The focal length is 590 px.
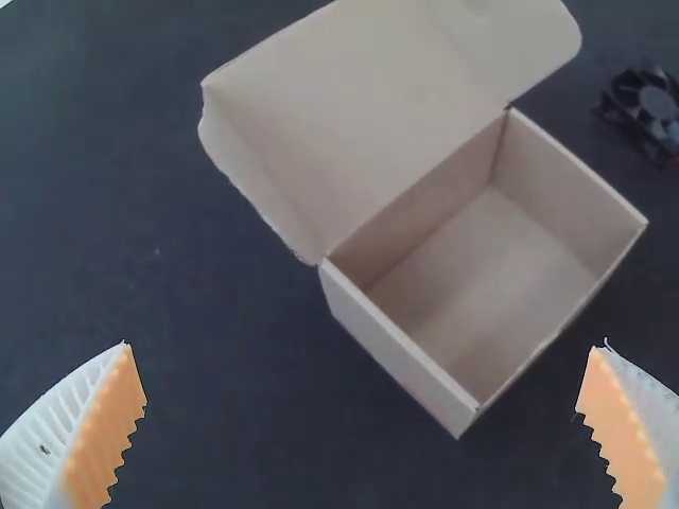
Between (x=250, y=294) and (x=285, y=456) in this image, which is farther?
(x=250, y=294)

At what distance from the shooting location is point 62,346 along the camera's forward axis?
41.1 centimetres

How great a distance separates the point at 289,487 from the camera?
36.4 centimetres

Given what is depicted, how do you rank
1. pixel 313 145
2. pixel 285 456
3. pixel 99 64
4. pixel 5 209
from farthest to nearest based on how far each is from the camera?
pixel 99 64, pixel 5 209, pixel 285 456, pixel 313 145

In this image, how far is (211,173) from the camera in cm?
48.0

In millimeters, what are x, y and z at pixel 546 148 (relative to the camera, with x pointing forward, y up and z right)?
(380, 80, 124)

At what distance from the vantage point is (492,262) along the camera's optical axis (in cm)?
43.2

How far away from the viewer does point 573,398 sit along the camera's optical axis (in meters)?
0.385

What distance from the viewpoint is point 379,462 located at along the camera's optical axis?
0.370m

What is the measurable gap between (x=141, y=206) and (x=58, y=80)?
0.809 feet

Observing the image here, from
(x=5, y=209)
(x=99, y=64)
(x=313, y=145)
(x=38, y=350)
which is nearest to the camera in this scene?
(x=313, y=145)

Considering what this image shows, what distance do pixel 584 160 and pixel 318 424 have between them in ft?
1.031

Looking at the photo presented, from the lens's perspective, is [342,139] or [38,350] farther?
[38,350]

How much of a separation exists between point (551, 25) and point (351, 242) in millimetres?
187

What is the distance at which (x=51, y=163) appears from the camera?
1.631 feet

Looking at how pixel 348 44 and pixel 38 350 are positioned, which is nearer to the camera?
pixel 348 44

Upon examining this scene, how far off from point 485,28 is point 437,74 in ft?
0.154

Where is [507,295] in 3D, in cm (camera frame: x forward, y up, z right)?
(41.9, -2.2, 10.4)

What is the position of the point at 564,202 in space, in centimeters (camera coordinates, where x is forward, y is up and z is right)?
(40.1, 4.5, 14.4)

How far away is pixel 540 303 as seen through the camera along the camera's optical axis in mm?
415

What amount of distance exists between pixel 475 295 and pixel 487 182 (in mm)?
98

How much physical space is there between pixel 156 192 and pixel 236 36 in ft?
0.670

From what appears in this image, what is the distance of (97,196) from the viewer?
475 millimetres
